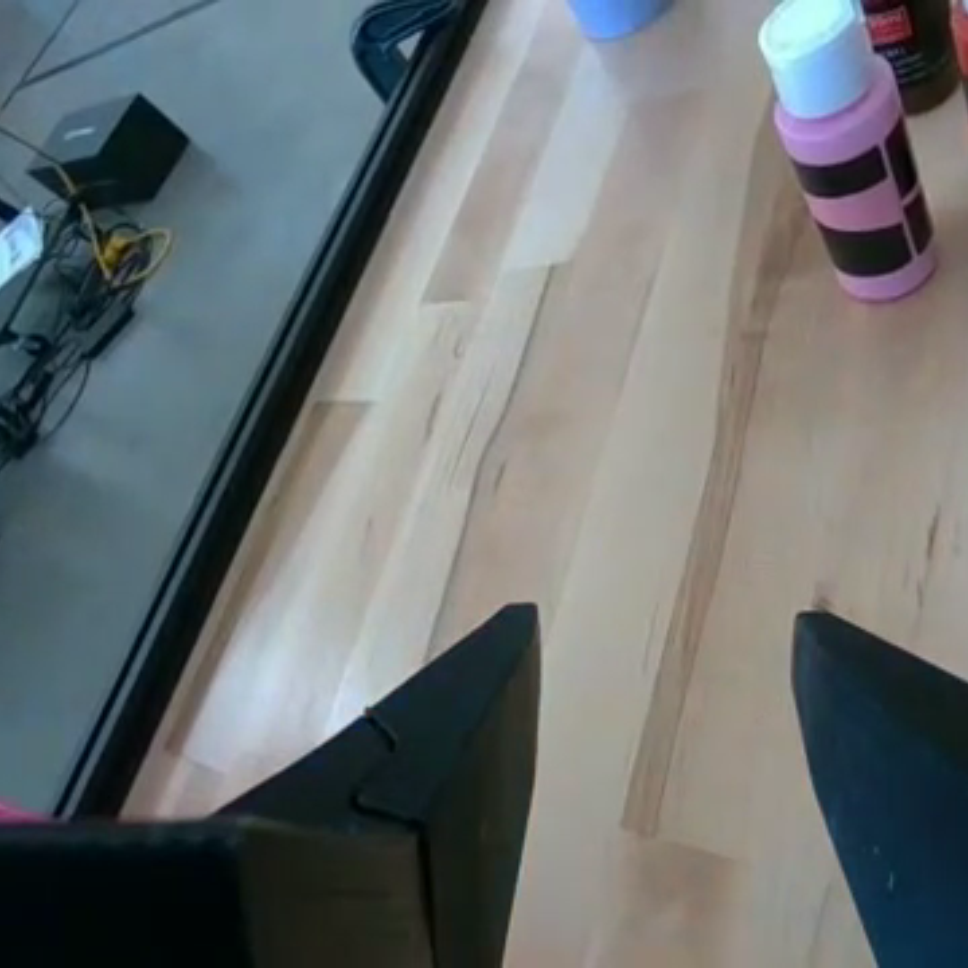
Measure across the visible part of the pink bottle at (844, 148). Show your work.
Real size ~ 3.1 cm
Opposite edges: (793, 161), (905, 133)
Apparent size = sqrt((905 - 793)**2 + (161 - 133)**2) = 115 px
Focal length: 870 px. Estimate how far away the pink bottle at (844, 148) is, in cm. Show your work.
Distance = focal length * real size / apparent size = 870 * 3.1 / 115 = 23.5 cm
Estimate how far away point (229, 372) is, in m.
2.145
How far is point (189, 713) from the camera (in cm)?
36.7
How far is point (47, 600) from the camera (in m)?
2.053
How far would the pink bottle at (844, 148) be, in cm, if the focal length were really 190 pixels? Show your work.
Distance = focal length * real size / apparent size = 190 * 3.1 / 115 = 5.1 cm
